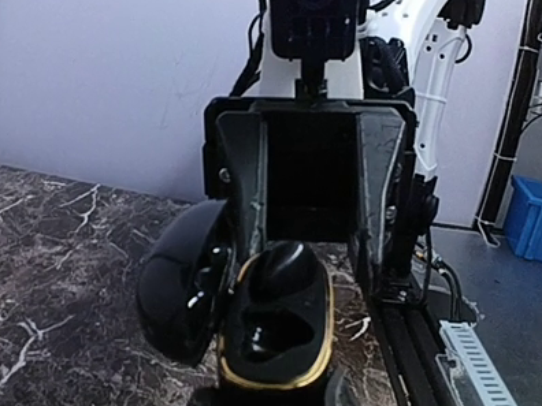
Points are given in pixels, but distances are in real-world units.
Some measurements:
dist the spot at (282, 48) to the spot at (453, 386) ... 37 cm
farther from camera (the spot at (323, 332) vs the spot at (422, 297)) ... the spot at (422, 297)
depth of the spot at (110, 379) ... 36 cm
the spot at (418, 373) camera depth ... 43 cm
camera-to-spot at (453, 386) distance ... 41 cm
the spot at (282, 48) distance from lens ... 19 cm
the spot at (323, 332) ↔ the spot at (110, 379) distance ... 33 cm
